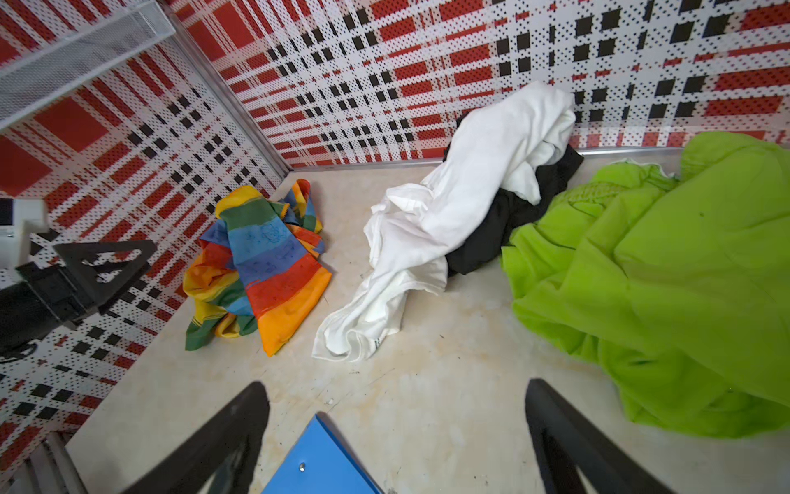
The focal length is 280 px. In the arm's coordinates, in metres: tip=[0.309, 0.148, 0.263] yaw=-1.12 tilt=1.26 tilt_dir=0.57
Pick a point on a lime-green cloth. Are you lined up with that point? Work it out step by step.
Lime-green cloth: pixel (663, 278)
Spot straight below the gripper: (486, 482)
Error right in the image: about 0.169 m
Error up in the image: about 0.096 m
Image right, in the arm's axes = (cos(yaw), sin(yaw)) = (cos(-1.12), sin(-1.12)) = (0.436, -0.900)
Image up, in the arm's axes = (-sin(yaw), cos(yaw)) = (0.900, 0.436)
Move = error right * image right + error up * image up = 0.169 * (0.436, -0.900) + 0.096 * (0.900, 0.436) = (0.160, -0.110) m
Goal = tip + move = (0.309, 0.148) + (0.160, -0.110) = (0.469, 0.038) m
Distance to move = sqrt(0.160^2 + (-0.110)^2) = 0.194 m
Lined up (within 0.02 m)? 0.194 >= 0.02, so no
